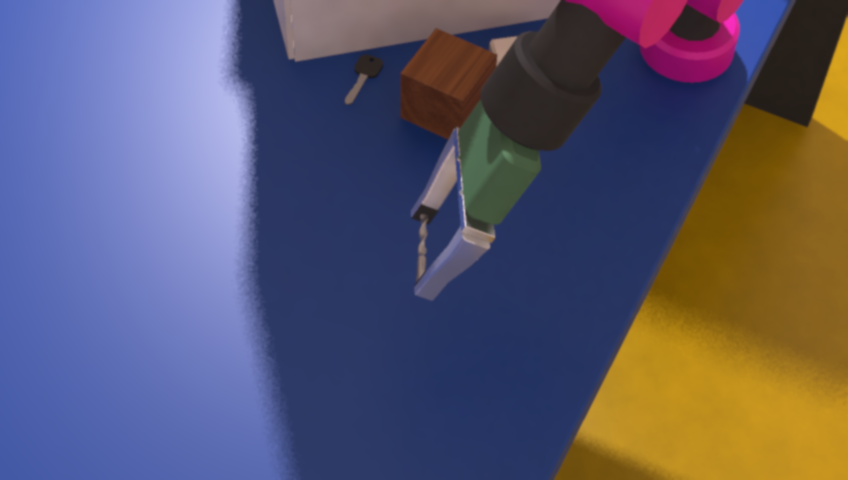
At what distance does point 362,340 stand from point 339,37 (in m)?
0.276

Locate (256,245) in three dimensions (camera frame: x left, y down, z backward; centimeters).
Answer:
(12.5, 0.4, -115.4)

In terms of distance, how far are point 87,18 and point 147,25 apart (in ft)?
0.167

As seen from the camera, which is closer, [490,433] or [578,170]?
[490,433]

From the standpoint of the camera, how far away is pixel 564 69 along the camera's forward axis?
918 millimetres

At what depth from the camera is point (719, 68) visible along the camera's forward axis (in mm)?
1245

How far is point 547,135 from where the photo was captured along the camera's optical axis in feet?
3.087

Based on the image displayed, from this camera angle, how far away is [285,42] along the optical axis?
1.261 m

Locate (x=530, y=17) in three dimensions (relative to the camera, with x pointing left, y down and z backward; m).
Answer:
(-0.089, -0.185, -1.286)

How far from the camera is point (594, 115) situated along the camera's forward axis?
1.232 m

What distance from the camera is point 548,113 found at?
92.8 cm

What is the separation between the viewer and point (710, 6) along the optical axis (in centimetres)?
117.6

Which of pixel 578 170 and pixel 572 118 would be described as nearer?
pixel 572 118

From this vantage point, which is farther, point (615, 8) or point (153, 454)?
point (153, 454)

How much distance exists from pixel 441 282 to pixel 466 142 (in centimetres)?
9.3

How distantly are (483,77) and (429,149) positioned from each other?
71mm

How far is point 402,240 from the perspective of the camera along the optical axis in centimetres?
115.9

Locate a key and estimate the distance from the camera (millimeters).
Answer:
(364, 73), 1249 millimeters
